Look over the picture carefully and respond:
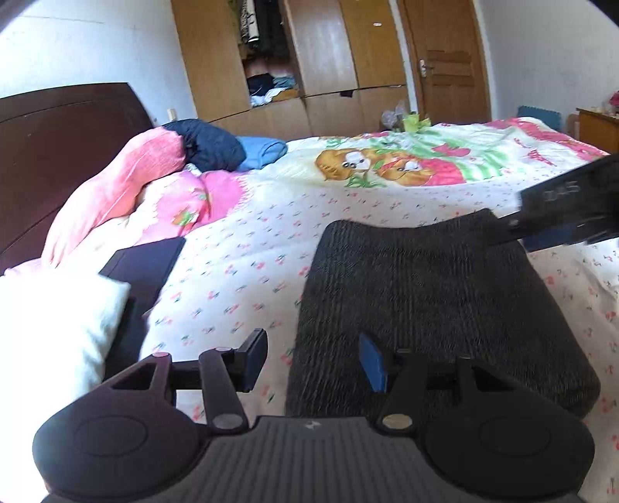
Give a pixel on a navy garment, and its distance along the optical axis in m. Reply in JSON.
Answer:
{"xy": [209, 147], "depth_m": 0.712}

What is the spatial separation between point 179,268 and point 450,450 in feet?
1.292

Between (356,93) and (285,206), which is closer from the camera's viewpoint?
(285,206)

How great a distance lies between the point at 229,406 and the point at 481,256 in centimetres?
24.0

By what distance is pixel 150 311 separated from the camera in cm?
28.3

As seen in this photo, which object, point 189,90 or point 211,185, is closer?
point 211,185

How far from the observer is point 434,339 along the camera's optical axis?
17.6 centimetres

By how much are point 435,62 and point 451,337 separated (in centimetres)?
299.2

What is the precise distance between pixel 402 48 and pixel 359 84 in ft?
2.966

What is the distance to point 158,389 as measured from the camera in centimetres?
6.9

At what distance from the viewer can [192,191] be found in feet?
2.058

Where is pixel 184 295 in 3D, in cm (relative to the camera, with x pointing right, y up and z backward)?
(-14.6, -2.9, -30.8)

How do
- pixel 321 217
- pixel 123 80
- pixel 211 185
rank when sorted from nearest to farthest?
pixel 321 217, pixel 211 185, pixel 123 80

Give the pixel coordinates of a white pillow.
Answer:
(50,329)

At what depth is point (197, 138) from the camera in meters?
0.681

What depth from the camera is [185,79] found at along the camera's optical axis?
5.452ft

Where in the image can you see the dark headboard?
(58,155)

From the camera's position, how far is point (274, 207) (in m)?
0.492

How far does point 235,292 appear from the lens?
12.08 inches

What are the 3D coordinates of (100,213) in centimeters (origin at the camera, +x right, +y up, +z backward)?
(-43.3, 11.7, -46.5)

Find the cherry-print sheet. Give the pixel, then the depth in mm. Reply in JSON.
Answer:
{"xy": [240, 271], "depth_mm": 338}

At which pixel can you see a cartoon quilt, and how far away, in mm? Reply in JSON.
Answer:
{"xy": [406, 166], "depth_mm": 580}
